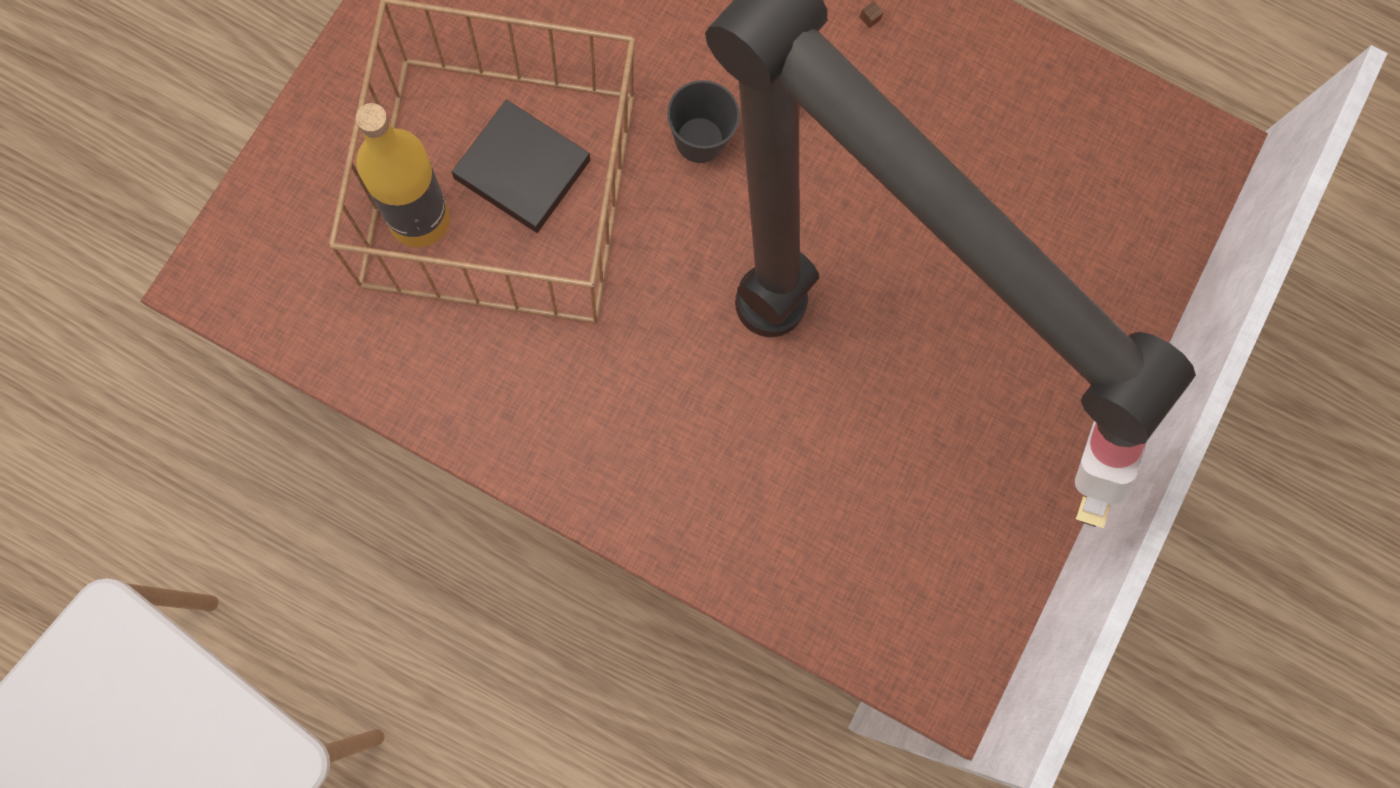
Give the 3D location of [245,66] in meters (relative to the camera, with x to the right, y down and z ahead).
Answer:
(-0.879, -0.633, 2.447)

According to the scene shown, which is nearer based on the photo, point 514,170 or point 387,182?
point 387,182

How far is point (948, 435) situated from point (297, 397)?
4.272 feet

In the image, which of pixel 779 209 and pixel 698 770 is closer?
pixel 779 209

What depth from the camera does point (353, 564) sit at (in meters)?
2.27

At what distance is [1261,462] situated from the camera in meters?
2.40

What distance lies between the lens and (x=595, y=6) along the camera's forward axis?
5.356 feet

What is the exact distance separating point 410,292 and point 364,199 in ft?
0.45

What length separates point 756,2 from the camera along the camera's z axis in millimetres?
960

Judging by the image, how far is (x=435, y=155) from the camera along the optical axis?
62.19 inches

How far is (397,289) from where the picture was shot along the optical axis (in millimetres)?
1524

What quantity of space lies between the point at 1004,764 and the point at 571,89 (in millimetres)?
955

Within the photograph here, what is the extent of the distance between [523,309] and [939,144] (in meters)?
0.57

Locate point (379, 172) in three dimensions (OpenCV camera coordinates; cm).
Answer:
(-34.1, -23.6, 134.7)

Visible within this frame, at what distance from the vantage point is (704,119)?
1606mm

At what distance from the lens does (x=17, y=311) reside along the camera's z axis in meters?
2.33

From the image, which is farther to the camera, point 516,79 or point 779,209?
point 516,79
